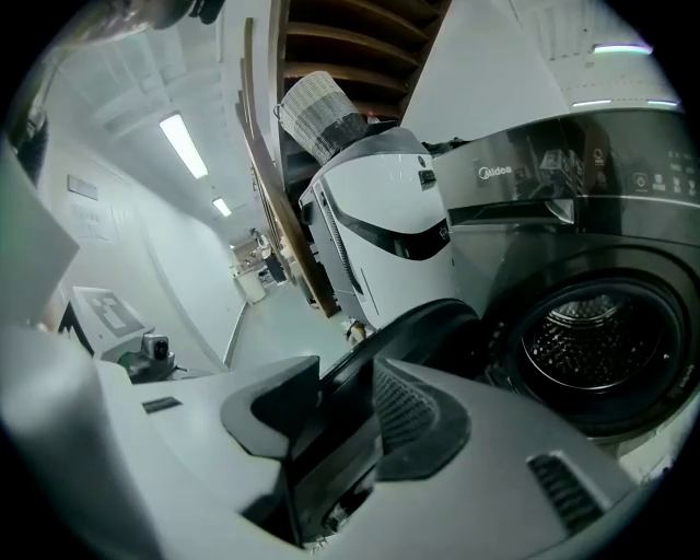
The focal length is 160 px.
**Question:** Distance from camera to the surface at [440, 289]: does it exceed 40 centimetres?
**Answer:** yes

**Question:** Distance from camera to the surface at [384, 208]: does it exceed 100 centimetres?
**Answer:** no

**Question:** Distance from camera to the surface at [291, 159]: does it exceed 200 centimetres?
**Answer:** no

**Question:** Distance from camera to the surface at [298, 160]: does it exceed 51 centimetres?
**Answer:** yes

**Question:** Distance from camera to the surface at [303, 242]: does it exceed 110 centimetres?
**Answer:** yes

